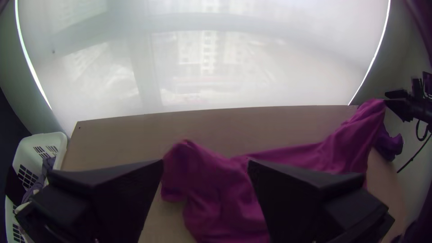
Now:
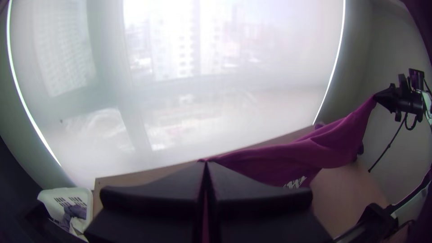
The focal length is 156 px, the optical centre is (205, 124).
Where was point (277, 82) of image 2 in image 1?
[323, 43]
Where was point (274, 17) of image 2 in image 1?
out of view
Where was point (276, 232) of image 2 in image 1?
on the gripper
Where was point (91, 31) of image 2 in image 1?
out of view
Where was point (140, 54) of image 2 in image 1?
out of view
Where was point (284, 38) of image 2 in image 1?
out of view
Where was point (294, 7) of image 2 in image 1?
out of view
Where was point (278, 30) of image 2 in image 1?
out of view
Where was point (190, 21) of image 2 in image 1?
out of view
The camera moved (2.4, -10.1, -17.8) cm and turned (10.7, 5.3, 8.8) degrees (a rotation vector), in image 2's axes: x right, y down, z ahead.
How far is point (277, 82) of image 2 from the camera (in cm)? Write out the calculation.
Match in image 1: (323, 43)
Lens distortion: too large to triangulate
Depth by eye ≈ 72.4 cm
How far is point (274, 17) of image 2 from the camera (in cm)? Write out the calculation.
Match in image 1: out of view, so can't triangulate
Depth by eye ≈ 50.5 cm
